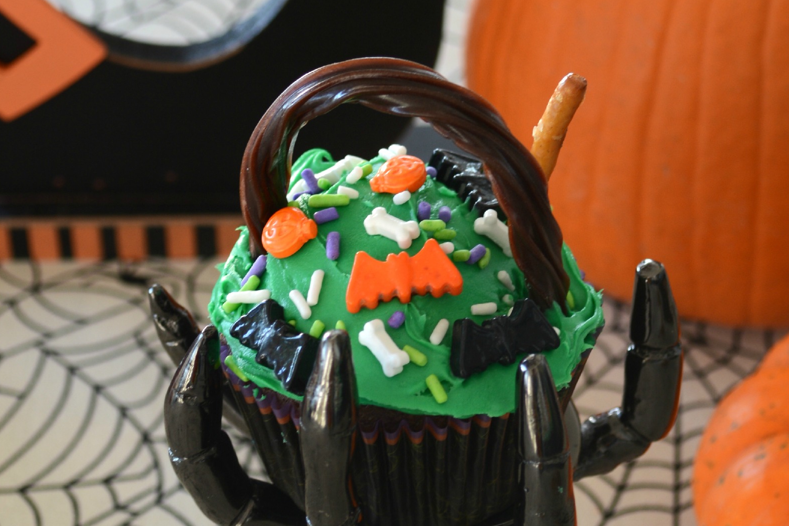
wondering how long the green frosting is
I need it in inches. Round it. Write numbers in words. three inches
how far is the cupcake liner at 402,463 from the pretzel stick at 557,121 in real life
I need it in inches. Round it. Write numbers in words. three inches
